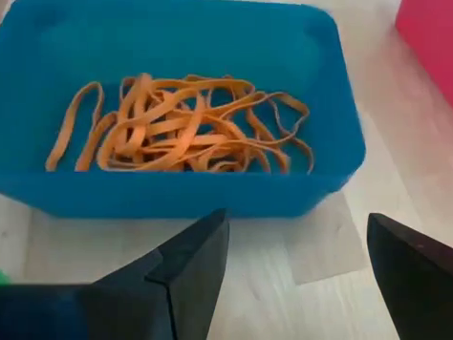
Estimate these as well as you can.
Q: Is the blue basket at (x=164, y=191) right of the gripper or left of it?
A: left
